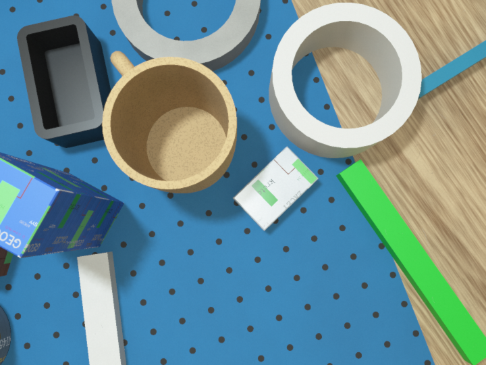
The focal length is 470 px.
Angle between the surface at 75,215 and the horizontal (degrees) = 90
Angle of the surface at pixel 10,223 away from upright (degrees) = 90
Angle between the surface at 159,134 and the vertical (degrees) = 90
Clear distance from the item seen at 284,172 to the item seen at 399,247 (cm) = 1.6
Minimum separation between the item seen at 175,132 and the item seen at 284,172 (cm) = 1.7
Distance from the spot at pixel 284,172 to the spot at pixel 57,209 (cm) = 16.5
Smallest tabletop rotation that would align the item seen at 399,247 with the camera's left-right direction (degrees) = 56
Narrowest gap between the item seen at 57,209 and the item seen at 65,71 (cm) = 2.0
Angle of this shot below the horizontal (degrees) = 85
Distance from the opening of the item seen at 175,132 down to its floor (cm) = 8.4
